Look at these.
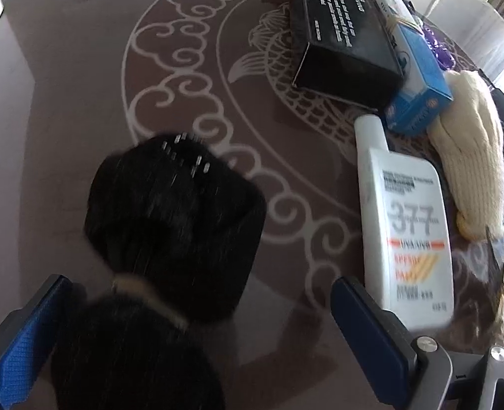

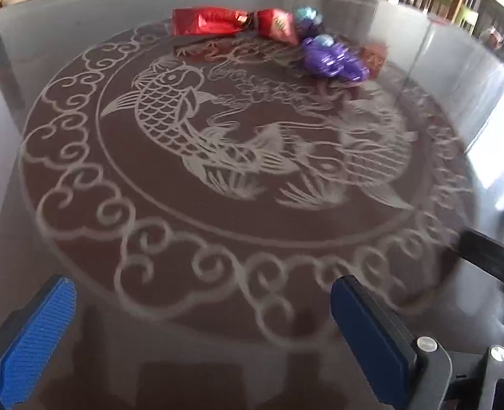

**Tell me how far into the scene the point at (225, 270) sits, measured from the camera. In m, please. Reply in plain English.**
Estimated at 0.157 m.

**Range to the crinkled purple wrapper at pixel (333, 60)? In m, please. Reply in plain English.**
0.254 m, roughly.

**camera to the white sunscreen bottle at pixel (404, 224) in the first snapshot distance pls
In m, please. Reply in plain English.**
Roughly 0.116 m from the viewpoint.

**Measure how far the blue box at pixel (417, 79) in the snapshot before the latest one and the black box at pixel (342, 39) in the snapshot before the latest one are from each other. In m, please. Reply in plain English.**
Straight line: 0.042 m.

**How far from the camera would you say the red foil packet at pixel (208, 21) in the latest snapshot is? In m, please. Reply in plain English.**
0.271 m or so.

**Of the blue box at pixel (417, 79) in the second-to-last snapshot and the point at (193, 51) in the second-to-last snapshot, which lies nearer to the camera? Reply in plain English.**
The blue box at pixel (417, 79) in the second-to-last snapshot is nearer.

